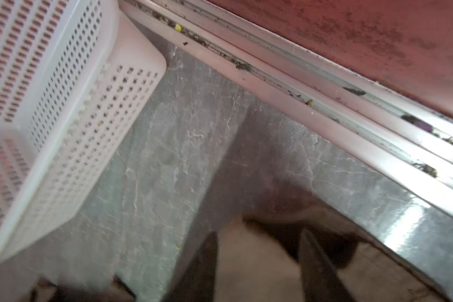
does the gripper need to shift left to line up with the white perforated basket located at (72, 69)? yes
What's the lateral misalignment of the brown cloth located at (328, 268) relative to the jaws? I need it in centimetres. right: 2.6 cm
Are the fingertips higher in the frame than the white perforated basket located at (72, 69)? no
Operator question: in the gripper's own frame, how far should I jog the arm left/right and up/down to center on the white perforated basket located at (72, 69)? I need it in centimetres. left: 28.4 cm; up: 3.3 cm
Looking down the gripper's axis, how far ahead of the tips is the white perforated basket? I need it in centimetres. 25.8 cm
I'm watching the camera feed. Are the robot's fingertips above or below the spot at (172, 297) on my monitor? above
